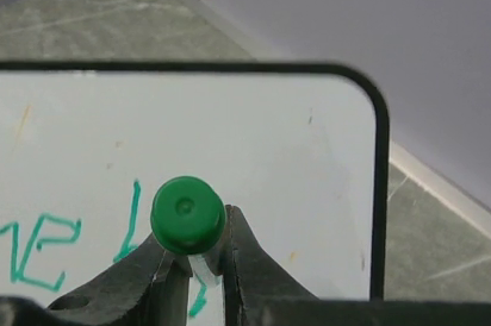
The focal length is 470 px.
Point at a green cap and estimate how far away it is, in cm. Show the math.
Position in the image: (186, 209)
Edges: (188, 176), (188, 254)
Apparent size = 254 - 176 = 78 px
True size ≈ 1.6 cm
Distance = focal length * true size / apparent size = 470 * 1.6 / 78 = 9.6 cm
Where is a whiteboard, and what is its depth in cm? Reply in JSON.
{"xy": [12, 162], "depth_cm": 21.6}
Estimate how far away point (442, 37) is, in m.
0.351
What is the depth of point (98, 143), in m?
0.211
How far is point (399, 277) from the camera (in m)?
0.341
